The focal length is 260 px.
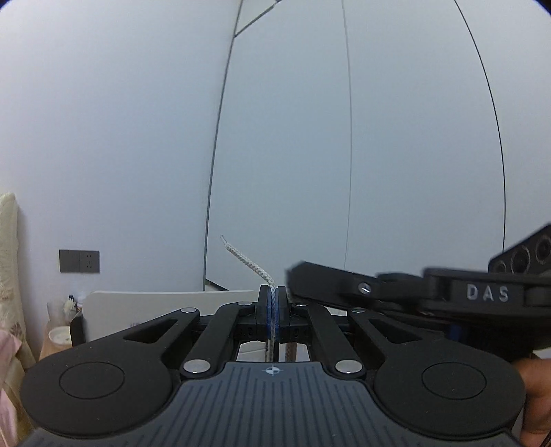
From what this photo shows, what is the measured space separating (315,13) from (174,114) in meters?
0.71

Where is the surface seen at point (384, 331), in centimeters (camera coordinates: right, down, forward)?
(4.0, 3.6, 8.0)

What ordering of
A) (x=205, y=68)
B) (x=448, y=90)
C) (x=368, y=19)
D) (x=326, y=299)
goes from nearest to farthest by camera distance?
(x=326, y=299) < (x=448, y=90) < (x=368, y=19) < (x=205, y=68)

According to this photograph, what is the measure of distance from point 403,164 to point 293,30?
2.189 feet

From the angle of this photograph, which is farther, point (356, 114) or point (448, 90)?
point (356, 114)

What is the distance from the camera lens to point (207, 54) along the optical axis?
1.03 metres

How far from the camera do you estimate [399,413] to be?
40 mm

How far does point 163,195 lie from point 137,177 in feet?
0.44

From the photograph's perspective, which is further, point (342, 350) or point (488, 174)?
point (488, 174)

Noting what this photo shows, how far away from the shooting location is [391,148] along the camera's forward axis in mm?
472

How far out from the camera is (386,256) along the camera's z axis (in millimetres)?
481

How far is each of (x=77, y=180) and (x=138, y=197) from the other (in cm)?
26.9

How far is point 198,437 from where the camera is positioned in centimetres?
3.6

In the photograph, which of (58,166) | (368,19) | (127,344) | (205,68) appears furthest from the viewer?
(205,68)

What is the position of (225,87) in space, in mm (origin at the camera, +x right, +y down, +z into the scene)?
(-223, -684, 1085)

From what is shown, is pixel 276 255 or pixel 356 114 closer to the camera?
pixel 356 114

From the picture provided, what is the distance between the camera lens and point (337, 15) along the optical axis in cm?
55.8

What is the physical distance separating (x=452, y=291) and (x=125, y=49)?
1.30m

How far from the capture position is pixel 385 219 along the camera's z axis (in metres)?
0.48

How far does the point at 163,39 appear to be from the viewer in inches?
34.88

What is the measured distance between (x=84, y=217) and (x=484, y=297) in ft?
3.51

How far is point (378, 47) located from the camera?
1.543ft

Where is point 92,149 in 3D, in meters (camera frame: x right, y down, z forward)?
(-0.692, -0.312, 0.777)
